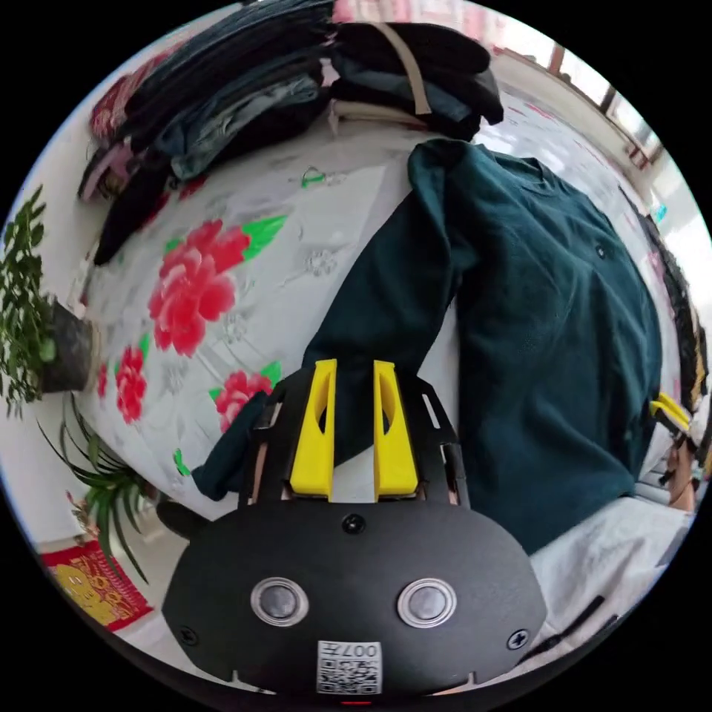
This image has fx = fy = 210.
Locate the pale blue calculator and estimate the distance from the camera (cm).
no pale blue calculator in this image
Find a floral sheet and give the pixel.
(223,245)
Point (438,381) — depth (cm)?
23.1
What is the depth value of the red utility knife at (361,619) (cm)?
no red utility knife visible
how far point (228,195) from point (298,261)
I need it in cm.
27.4
